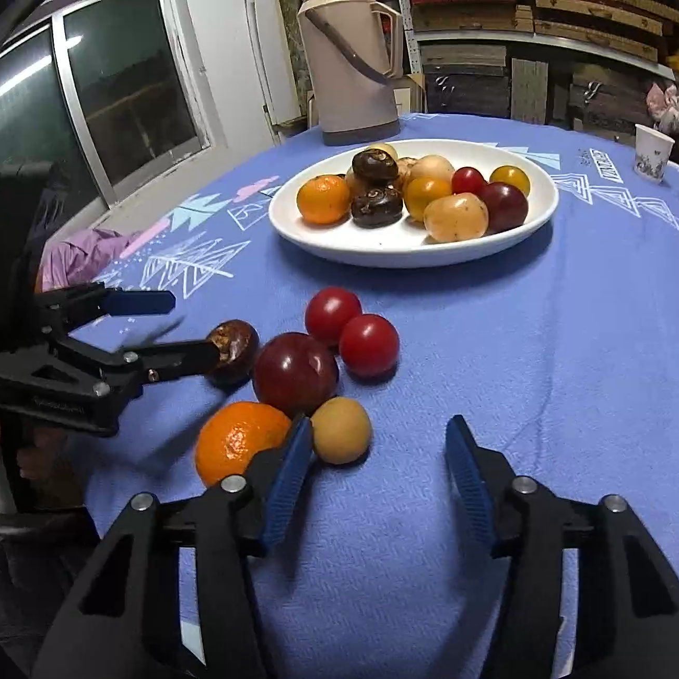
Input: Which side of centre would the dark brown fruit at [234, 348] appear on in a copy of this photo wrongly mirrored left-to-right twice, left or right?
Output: left
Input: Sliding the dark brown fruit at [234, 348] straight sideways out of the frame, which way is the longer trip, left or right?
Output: right
